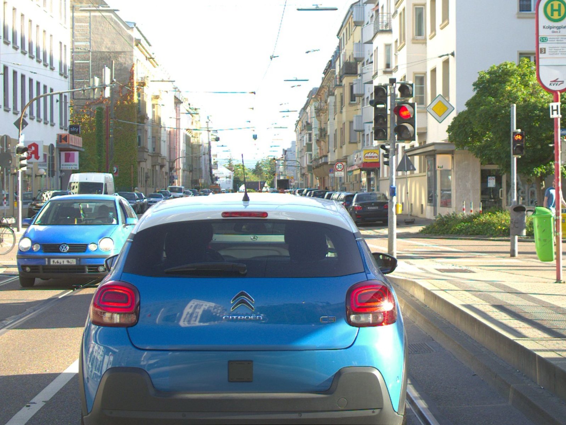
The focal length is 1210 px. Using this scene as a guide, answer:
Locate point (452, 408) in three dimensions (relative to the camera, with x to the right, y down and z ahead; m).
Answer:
(1.20, 1.37, 8.57)

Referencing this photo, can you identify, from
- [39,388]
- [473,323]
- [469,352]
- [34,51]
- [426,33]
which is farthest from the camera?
[34,51]

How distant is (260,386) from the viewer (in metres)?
5.96

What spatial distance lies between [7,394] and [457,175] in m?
45.2

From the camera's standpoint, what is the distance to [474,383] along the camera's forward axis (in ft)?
31.5

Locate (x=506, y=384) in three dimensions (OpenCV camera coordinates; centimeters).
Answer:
(165, 126, 895)

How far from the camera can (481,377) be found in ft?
32.2

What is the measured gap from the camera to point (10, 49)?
51.8m

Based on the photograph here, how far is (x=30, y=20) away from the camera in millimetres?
60662

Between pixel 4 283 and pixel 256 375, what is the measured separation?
1491 centimetres

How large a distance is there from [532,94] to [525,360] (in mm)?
30435

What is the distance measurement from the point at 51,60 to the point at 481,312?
56.6 m

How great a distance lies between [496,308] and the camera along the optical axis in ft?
40.3

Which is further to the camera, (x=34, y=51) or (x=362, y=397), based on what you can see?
(x=34, y=51)

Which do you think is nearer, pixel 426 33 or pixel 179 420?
pixel 179 420

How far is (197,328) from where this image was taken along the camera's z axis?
5899mm

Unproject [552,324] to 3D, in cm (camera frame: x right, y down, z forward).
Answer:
(240, 99, 1081)

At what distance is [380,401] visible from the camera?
230 inches

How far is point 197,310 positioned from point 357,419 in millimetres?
937

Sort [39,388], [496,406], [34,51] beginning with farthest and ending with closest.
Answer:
[34,51], [39,388], [496,406]

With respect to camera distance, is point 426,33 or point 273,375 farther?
point 426,33

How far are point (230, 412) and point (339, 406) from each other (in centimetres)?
53

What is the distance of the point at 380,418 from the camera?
5865 millimetres
